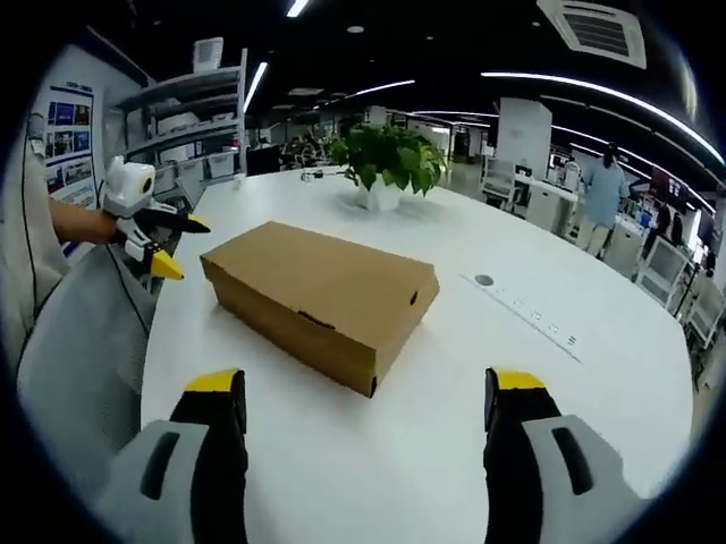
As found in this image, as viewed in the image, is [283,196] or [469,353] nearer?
[469,353]

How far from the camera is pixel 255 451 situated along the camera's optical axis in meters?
0.16

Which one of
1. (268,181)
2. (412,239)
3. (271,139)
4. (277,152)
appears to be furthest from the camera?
(271,139)

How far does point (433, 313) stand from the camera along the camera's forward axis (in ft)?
1.14

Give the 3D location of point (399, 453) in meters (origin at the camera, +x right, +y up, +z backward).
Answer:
(0.033, -0.173, -0.171)

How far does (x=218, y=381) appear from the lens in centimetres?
8.3

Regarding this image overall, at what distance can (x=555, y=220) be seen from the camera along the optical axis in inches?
86.44

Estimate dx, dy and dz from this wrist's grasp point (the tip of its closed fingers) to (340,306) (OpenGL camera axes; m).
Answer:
(-0.033, 0.019, -0.091)

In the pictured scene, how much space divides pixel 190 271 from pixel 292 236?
0.942 feet

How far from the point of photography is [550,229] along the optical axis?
2.25 m

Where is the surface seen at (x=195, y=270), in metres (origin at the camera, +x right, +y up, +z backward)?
(-0.368, -0.006, -0.429)

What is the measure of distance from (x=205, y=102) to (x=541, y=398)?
3.91 meters

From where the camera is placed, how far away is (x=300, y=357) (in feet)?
0.86

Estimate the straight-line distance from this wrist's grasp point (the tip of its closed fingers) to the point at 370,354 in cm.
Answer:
5.6

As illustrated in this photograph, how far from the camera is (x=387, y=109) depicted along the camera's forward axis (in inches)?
222.83

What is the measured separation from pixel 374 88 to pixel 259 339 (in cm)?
675.5

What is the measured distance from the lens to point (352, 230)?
614mm

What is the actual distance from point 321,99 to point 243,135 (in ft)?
17.05

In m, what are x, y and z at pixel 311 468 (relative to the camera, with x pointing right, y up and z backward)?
(-0.048, -0.181, -0.155)

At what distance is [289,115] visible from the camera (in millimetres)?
5548

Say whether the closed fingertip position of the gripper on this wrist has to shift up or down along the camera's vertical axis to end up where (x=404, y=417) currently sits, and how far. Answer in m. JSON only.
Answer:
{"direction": "down", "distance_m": 0.097}

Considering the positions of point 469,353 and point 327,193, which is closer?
point 469,353

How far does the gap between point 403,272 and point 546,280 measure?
402 millimetres

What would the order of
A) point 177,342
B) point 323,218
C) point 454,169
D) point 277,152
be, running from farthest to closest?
1. point 454,169
2. point 277,152
3. point 323,218
4. point 177,342

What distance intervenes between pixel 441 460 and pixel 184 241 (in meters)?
0.77

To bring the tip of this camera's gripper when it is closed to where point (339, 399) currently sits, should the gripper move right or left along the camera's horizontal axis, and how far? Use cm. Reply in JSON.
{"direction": "left", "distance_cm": 3.7}

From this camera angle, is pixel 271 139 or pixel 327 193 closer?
pixel 327 193
